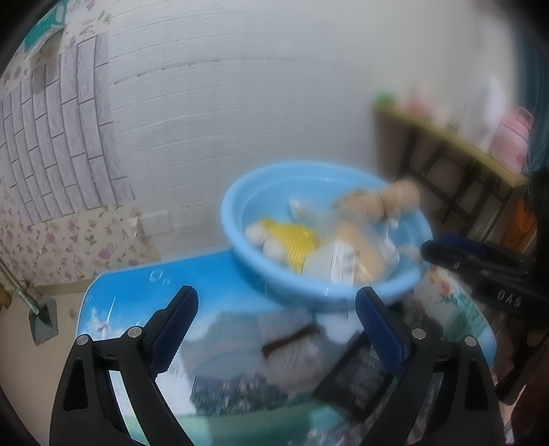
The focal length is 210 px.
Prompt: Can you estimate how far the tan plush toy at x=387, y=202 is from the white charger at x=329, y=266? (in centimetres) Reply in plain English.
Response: The straight-line distance between the white charger at x=329, y=266 and the tan plush toy at x=387, y=202 is 12.7 cm.

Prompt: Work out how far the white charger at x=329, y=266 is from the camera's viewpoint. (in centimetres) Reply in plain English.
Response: The image puts the white charger at x=329, y=266 at a depth of 16.2 cm.

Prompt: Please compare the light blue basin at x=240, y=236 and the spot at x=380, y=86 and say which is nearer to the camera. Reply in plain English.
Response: When the light blue basin at x=240, y=236 and the spot at x=380, y=86 are compared by distance to the camera, the closer is the light blue basin at x=240, y=236.

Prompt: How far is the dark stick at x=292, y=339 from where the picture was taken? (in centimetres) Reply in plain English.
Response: The dark stick at x=292, y=339 sits 17.2 cm from the camera.

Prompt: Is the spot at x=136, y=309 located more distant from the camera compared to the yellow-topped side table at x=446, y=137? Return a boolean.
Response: false

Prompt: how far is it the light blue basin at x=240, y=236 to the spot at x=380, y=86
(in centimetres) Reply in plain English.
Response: The real-world distance between the light blue basin at x=240, y=236 and the spot at x=380, y=86 is approximately 80.4 cm.

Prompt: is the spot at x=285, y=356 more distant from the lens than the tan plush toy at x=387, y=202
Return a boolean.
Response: false

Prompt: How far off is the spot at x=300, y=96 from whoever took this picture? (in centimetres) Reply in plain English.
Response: The spot at x=300, y=96 is at a depth of 56.3 cm.

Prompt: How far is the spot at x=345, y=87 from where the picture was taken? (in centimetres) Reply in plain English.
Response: The range from the camera to the spot at x=345, y=87 is 57.1 cm.

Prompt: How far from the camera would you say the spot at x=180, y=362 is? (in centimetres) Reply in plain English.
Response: The spot at x=180, y=362 is at a depth of 17.2 cm.

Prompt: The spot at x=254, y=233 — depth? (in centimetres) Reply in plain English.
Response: The range from the camera to the spot at x=254, y=233 is 17.8 cm.

